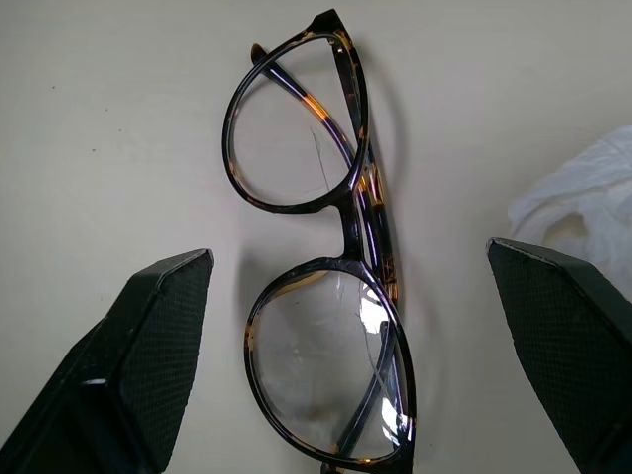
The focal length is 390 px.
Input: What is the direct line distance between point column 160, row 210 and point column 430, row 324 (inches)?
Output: About 3.6 in apart.
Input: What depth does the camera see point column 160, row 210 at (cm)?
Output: Roughly 12.6 cm from the viewpoint.
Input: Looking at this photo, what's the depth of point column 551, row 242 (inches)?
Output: It's 4.4 in away.
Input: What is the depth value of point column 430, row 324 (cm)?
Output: About 12.1 cm.
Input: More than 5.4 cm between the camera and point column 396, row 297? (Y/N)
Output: Y
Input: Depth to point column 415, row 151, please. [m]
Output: Depth: 0.129 m.
